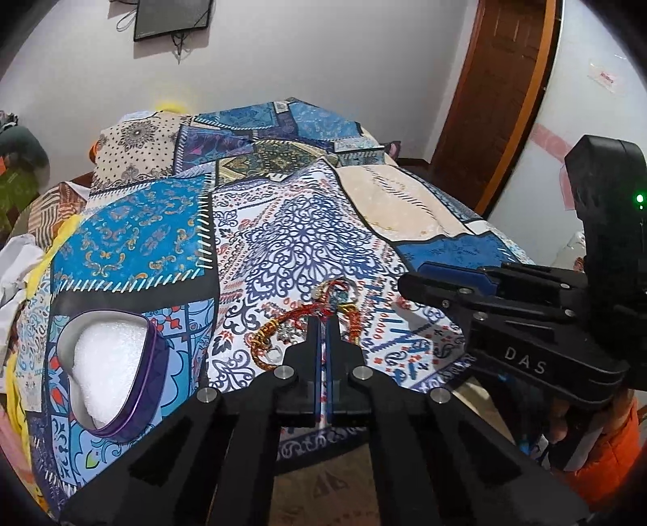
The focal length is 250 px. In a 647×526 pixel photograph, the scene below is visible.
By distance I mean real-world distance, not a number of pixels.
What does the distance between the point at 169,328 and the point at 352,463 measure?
16.9 centimetres

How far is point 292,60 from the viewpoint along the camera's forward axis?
107.6 centimetres

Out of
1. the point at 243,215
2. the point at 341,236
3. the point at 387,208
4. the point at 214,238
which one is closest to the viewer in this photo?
the point at 341,236

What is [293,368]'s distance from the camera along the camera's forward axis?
0.275 feet

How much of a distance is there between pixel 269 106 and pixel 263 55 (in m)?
0.697

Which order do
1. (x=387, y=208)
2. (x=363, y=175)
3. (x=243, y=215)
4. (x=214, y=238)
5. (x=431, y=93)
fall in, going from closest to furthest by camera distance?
(x=214, y=238) < (x=243, y=215) < (x=387, y=208) < (x=363, y=175) < (x=431, y=93)

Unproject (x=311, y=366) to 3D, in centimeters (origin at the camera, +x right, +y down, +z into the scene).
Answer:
(-0.5, 3.8, 8.4)

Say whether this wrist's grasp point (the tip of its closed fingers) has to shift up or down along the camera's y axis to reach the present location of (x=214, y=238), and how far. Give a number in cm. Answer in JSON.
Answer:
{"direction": "up", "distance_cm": 5.9}

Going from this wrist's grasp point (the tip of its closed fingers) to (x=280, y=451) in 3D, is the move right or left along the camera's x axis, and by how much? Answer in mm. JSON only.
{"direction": "left", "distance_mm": 20}

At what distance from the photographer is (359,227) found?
24.7 cm

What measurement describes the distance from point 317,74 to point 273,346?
1587 mm

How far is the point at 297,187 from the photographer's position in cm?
27.4

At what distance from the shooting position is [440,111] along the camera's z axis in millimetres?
1735

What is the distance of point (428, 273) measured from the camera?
0.167 meters

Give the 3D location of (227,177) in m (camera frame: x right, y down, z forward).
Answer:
(-0.162, -0.140, 0.379)

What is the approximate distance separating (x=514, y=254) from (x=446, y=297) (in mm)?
258

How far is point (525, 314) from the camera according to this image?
86mm

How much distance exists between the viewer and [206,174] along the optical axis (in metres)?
0.382

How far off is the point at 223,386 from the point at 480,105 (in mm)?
2143

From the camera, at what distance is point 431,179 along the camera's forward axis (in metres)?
1.967

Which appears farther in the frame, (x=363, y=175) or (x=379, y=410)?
(x=363, y=175)

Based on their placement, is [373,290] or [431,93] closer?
[373,290]

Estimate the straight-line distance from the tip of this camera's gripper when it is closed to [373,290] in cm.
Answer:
6.4

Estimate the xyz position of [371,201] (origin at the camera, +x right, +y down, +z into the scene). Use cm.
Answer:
(6.0, -7.6, 30.7)

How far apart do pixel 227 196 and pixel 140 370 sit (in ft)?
0.753

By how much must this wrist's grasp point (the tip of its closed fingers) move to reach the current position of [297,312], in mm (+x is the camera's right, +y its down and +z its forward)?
(-17, -1, 31)

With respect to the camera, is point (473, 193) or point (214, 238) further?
point (473, 193)
